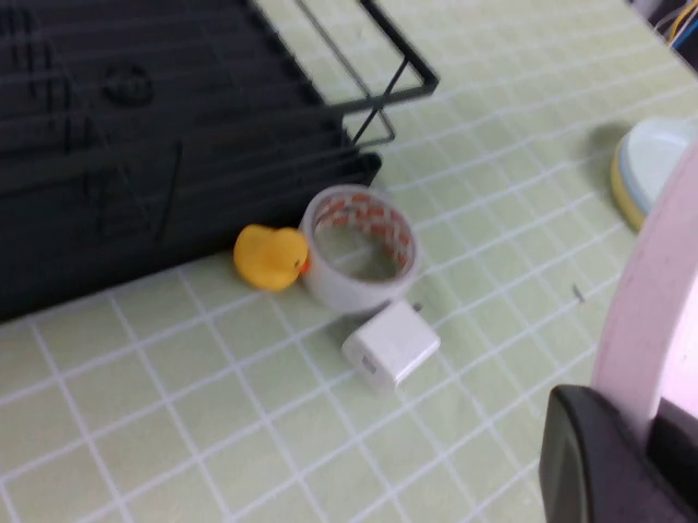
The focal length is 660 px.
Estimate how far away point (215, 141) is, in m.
0.364
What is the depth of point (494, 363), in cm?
51.2
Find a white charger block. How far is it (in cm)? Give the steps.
Location: (396, 340)
Edge pixels: (360, 372), (421, 317)
Apparent size = √((421 - 360)² + (372 - 317)²) = 82 px
Real size ≈ 6.0 cm
Distance = focal length × real size / apparent size = 660 × 6.0 / 82 = 48.3 cm
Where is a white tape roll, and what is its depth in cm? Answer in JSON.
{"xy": [343, 206], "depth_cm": 51.4}
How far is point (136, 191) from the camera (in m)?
0.451
